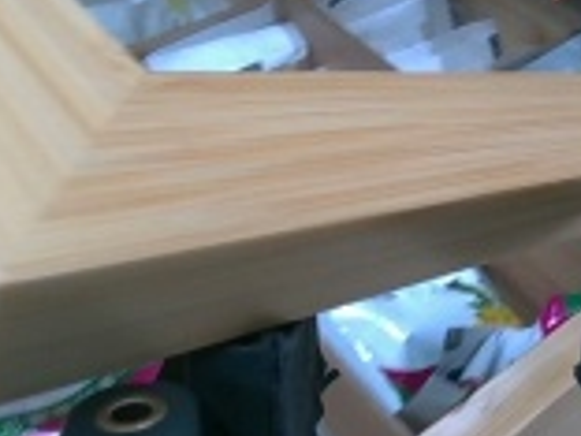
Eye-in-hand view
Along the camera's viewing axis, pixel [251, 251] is 7.1 cm out.
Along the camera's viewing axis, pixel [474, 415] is 15.6 cm out.
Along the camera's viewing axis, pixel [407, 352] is 17.5 cm out.
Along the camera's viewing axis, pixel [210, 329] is 7.5 cm out.
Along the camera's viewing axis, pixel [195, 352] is 7.6 cm out.
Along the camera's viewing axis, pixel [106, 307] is 6.6 cm out.
